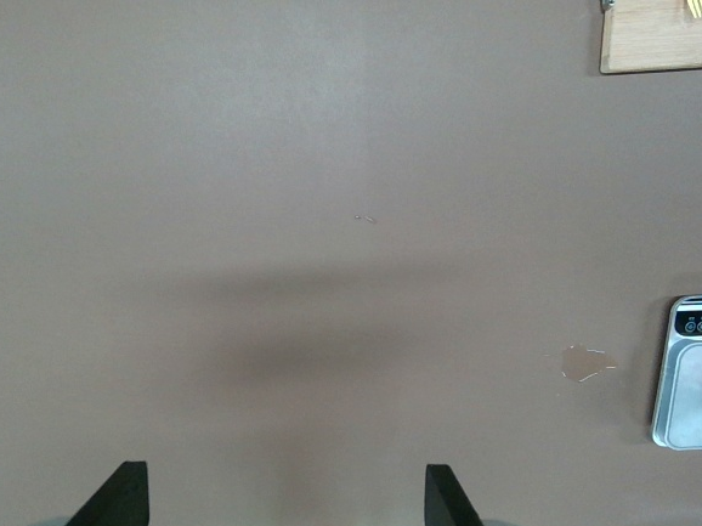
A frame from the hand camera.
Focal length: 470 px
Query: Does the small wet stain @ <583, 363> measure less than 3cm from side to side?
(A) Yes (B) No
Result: B
